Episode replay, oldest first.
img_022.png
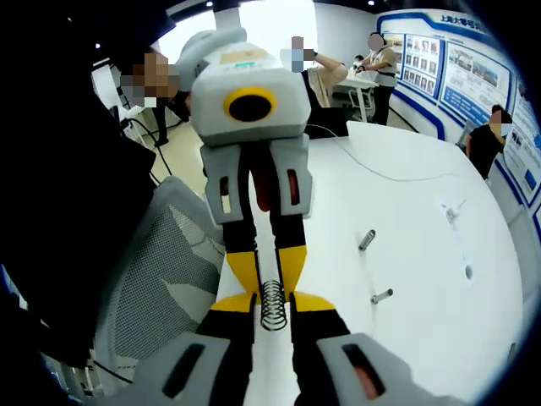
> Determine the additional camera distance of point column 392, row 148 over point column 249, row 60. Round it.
I'd say 45 centimeters.
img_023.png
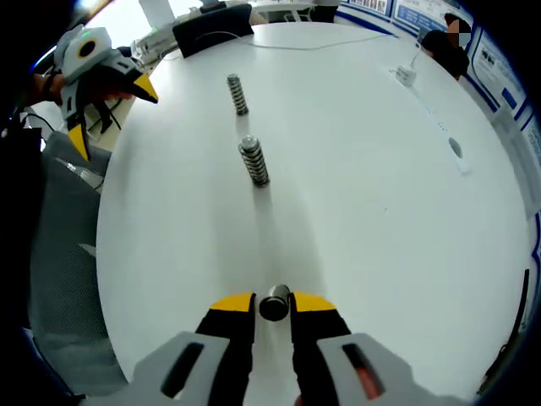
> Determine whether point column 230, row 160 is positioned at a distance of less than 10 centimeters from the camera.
No.
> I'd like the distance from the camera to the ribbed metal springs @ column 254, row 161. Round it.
The ribbed metal springs @ column 254, row 161 sits about 12 centimeters away.
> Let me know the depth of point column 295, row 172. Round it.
17 centimeters from the camera.
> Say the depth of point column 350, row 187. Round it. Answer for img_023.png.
It's about 16 centimeters away.
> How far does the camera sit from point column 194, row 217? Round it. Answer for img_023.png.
16 centimeters.
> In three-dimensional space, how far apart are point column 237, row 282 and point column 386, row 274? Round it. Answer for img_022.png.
Best guess: 27 centimeters.
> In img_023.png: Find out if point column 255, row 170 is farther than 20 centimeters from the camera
No.
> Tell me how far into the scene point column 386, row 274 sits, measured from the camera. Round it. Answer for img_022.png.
Roughly 27 centimeters from the viewpoint.
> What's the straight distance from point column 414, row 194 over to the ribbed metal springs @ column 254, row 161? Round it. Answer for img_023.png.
roughly 17 centimeters
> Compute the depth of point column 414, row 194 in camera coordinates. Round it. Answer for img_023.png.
It's roughly 15 centimeters from the lens.
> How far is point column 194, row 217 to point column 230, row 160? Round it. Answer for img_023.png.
Approximately 7 centimeters.
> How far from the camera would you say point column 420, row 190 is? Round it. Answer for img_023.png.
15 centimeters, roughly.
